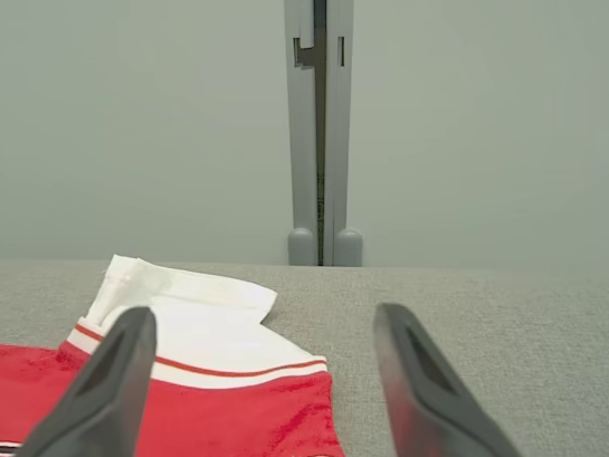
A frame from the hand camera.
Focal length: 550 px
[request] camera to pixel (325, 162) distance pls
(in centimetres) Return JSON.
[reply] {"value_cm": 80.5}
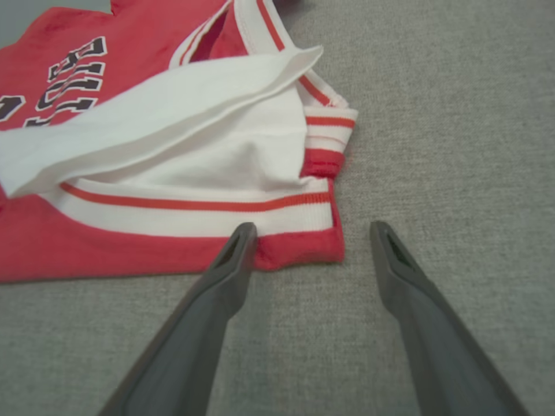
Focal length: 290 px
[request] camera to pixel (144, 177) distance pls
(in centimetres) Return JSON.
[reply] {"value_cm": 11.8}
